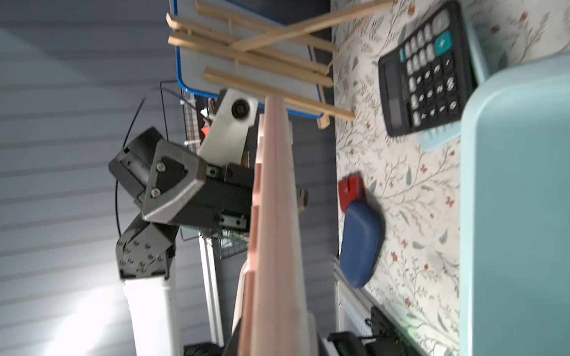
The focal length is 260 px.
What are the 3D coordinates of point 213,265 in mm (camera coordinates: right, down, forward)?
(-194, 219, 697)

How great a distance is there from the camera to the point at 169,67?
1.989ft

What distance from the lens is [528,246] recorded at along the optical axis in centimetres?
19.7

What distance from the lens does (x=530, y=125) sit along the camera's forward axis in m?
0.177

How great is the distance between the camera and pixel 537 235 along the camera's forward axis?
7.78 inches

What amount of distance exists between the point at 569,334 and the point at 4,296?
3.230ft

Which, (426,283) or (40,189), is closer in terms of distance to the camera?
(426,283)

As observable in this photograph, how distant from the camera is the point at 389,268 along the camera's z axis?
532mm

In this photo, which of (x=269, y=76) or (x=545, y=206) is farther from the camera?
(x=269, y=76)

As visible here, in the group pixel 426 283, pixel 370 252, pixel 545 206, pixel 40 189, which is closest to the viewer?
pixel 545 206

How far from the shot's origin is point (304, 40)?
59.3 cm

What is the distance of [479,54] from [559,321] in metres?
0.234

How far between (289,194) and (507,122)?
16.4 cm

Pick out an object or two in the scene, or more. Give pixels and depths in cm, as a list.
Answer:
- black calculator [425, 72]: 32.7 cm

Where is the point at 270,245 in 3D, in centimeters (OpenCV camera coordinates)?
(-0.5, 2.0, 8.2)

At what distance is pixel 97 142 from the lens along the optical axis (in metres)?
0.592

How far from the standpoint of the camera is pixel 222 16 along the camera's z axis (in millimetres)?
471

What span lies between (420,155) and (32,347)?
970 millimetres
